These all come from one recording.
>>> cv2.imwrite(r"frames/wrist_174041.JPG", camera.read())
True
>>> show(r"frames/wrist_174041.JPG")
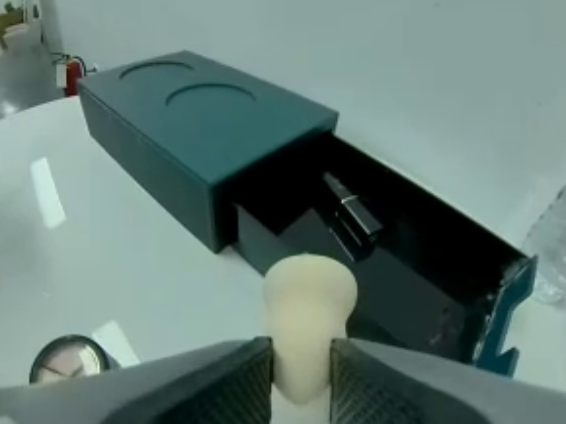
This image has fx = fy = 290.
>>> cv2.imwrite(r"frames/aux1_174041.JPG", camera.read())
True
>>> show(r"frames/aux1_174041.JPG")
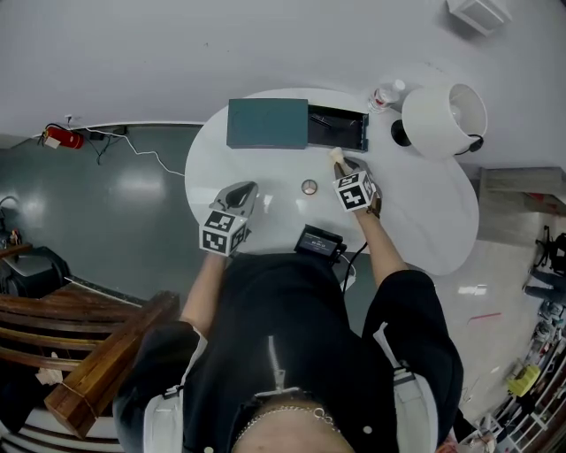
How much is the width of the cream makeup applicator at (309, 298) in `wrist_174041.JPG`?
0.033 metres
